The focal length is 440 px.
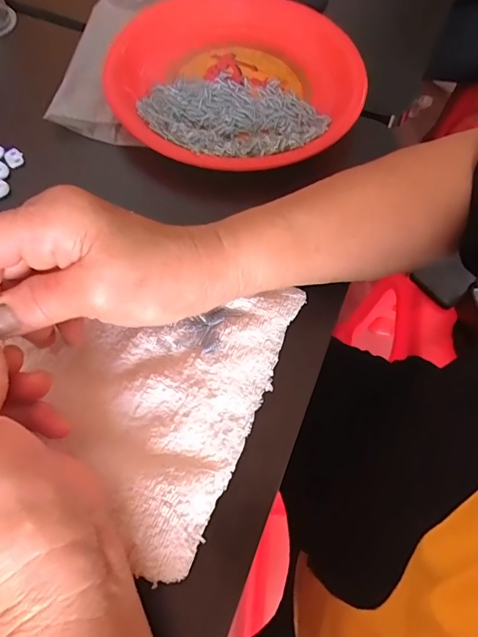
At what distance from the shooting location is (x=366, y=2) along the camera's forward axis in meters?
0.750

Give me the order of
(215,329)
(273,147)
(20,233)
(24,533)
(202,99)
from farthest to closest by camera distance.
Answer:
(202,99), (273,147), (215,329), (20,233), (24,533)

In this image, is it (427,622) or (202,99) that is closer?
(427,622)

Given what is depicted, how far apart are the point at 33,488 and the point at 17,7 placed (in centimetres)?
53.1

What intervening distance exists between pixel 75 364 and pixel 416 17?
0.904 metres

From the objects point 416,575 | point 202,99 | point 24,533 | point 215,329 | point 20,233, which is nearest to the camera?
point 24,533

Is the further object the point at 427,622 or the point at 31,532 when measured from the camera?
the point at 427,622

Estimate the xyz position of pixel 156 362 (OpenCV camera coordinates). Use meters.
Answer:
(-0.050, 0.027, 0.271)

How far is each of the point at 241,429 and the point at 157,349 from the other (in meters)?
0.071

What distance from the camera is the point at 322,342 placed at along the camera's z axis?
1.503 ft

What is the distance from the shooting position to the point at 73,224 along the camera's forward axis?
0.191 m

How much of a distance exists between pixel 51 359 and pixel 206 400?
10.2cm

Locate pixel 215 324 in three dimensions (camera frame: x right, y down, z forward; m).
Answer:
(-0.014, 0.004, 0.279)

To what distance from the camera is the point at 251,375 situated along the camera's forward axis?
0.268m

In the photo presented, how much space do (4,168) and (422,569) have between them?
1.303ft

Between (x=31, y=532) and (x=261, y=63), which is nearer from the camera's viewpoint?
(x=31, y=532)

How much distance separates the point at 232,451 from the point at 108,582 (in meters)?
0.088

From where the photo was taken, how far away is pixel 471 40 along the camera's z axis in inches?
34.42

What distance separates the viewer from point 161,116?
0.379 meters

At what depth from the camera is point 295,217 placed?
0.820 feet

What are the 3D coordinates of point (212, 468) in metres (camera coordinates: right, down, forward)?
(-0.014, 0.081, 0.239)

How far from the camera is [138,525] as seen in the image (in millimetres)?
222

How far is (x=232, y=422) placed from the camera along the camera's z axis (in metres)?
0.255
